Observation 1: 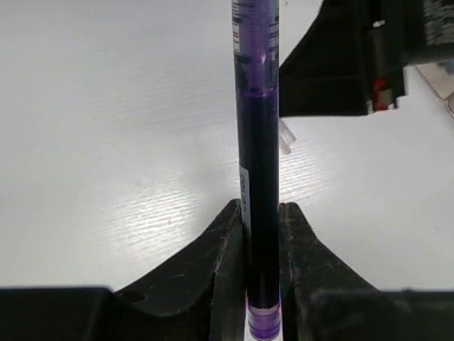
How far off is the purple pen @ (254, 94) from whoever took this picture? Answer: 10.0 centimetres
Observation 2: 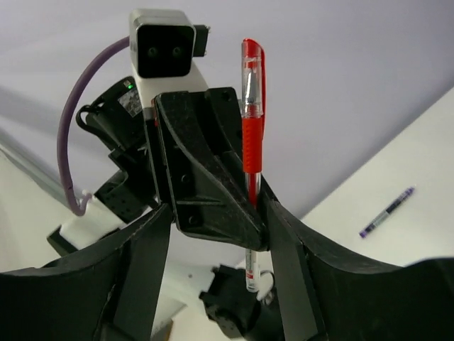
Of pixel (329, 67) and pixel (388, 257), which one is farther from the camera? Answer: pixel (329, 67)
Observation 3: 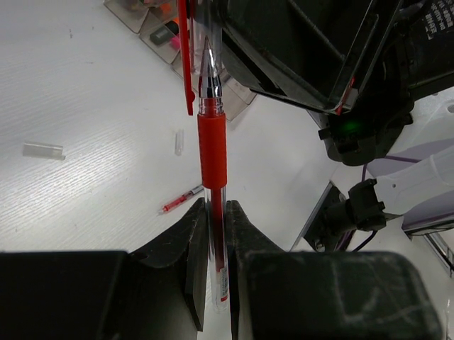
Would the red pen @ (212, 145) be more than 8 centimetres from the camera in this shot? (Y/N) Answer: Y
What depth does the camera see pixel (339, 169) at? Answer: 72.1 centimetres
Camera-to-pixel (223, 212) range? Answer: 11.9 centimetres
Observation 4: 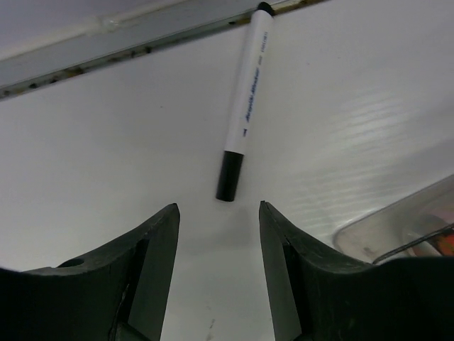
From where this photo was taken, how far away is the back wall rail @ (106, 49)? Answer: 20.3 centimetres
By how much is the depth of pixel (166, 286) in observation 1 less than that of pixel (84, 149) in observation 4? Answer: 11.6 centimetres
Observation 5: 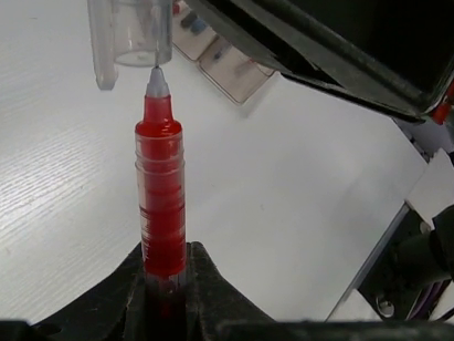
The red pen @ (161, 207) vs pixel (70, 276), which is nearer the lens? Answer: the red pen @ (161, 207)
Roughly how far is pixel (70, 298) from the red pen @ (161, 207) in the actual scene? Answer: 29.0 centimetres
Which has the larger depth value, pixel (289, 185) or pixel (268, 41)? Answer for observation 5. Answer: pixel (289, 185)
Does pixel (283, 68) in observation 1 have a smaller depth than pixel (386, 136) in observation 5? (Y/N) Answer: Y
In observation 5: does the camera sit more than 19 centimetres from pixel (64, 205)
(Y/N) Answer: Y
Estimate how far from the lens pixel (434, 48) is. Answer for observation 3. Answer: 18.6 centimetres
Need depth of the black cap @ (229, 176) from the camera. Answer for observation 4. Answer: 17.8 centimetres
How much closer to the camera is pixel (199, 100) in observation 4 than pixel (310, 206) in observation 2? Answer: 51.3 centimetres
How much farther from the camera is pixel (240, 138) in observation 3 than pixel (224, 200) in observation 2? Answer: 39.2 centimetres
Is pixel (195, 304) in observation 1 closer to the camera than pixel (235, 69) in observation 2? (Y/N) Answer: Y
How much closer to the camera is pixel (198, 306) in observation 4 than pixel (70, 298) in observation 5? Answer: 15.4 centimetres
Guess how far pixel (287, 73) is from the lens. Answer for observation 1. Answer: 28.6 centimetres
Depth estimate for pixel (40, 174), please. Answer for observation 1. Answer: 39.5 centimetres
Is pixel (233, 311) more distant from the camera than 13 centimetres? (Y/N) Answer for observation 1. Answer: N
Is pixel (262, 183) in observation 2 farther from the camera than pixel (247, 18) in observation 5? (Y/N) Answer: Y
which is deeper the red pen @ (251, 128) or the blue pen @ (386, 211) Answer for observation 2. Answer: the blue pen
